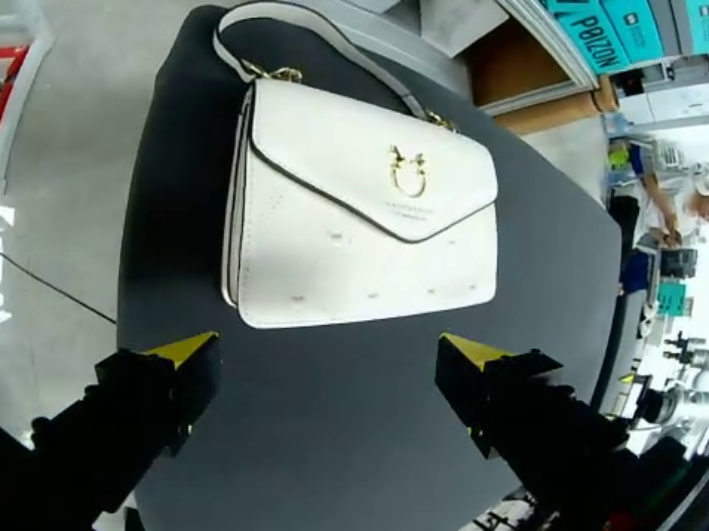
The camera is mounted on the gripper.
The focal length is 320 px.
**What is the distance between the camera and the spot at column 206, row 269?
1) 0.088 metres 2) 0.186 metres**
2

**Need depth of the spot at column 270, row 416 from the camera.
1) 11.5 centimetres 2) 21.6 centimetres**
2

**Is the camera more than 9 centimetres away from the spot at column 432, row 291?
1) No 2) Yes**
2

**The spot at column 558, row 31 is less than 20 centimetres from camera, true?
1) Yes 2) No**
2

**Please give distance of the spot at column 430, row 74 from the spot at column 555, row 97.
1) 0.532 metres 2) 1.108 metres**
1

